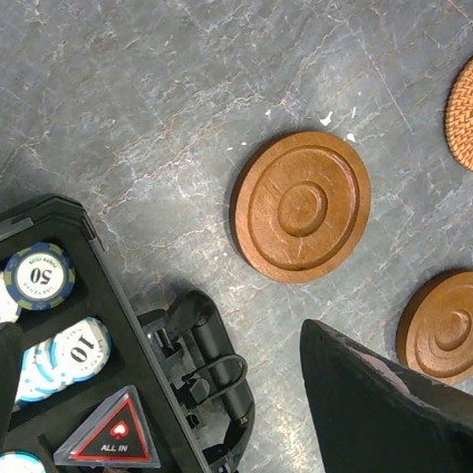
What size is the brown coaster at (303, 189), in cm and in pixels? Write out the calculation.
Real size ≈ 10.7 cm
Edges: (301, 133), (301, 281)
Size in pixels = 281 − 133 = 148 px
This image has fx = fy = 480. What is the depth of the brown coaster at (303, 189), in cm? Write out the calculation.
Distance from the camera = focal length × real size ÷ size in pixels = 480 × 10.7 ÷ 148 = 34.7 cm
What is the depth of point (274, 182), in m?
0.333
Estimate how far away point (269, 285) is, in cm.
36.6
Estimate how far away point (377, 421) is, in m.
0.094
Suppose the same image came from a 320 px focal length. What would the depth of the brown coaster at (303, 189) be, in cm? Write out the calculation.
Distance from the camera = focal length × real size ÷ size in pixels = 320 × 10.7 ÷ 148 = 23.1 cm
